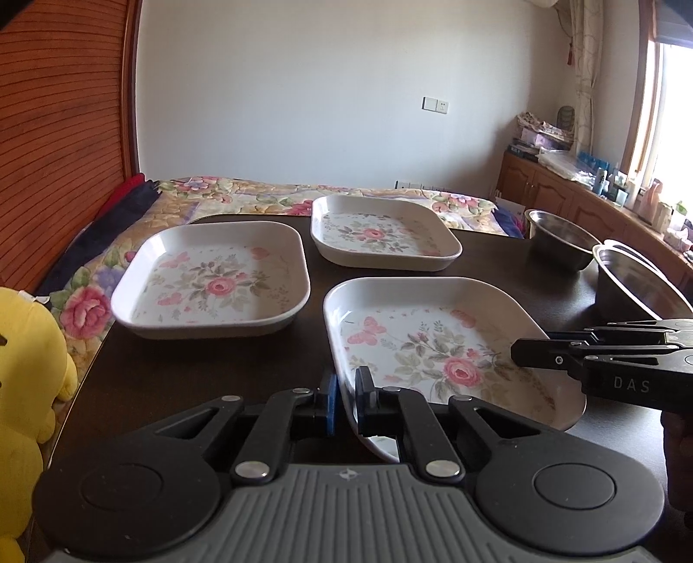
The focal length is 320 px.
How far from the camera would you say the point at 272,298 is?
0.729 feet

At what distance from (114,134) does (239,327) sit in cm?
99.6

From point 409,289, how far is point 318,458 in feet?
0.385

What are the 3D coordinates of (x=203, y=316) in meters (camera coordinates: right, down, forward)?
(-0.098, 0.008, 0.197)

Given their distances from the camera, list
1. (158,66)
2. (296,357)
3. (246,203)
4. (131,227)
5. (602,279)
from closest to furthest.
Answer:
(296,357)
(602,279)
(131,227)
(246,203)
(158,66)

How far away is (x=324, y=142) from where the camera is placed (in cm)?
171.8

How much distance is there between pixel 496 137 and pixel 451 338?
2.116 metres

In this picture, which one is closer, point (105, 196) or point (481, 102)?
point (105, 196)

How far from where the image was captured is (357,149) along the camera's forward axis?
5.797 ft

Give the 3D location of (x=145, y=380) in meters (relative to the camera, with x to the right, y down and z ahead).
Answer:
(-0.118, 0.043, 0.155)

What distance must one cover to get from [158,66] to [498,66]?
205.1 centimetres

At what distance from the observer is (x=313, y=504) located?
52mm

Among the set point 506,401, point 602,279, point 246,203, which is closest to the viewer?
point 506,401

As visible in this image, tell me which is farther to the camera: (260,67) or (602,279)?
(260,67)

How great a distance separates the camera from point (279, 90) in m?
1.492

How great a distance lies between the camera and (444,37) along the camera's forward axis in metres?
1.362

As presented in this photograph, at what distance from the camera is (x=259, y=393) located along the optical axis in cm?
16.2

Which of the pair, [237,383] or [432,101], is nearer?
[237,383]

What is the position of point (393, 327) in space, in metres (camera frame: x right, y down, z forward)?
(0.024, 0.014, 0.192)

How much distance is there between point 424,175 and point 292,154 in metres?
0.825

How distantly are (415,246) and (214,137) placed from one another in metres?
1.792

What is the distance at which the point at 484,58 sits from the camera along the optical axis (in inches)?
56.74

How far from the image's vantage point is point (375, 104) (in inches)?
63.40
